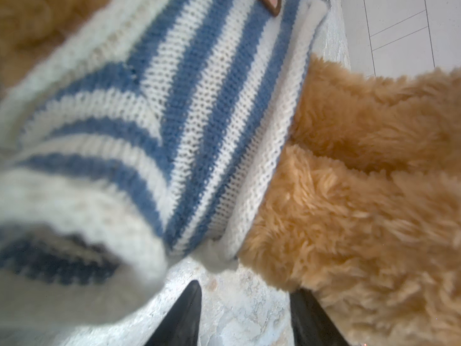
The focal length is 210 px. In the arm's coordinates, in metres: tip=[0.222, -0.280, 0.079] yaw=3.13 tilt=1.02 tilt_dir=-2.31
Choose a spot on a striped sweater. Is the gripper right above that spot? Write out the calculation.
Striped sweater: pixel (182, 99)
Where the gripper would land: (243, 291)
Error right in the picture: about -0.045 m
Error up in the picture: about 0.063 m
Picture right, in the arm's axes = (cos(yaw), sin(yaw)) = (cos(3.13), sin(3.13)) = (-1.000, 0.012)
Picture up, in the arm's axes = (-sin(yaw), cos(yaw)) = (-0.012, -1.000)
Move = error right * picture right + error up * picture up = -0.045 * (-1.000, 0.012) + 0.063 * (-0.012, -1.000) = (0.044, -0.064) m
New position = tip + move = (0.222, -0.280) + (0.044, -0.064) = (0.266, -0.344) m
Distance to move = sqrt(0.044^2 + (-0.064)^2) = 0.078 m
Lined up (within 0.02 m)? 0.078 >= 0.02, so no
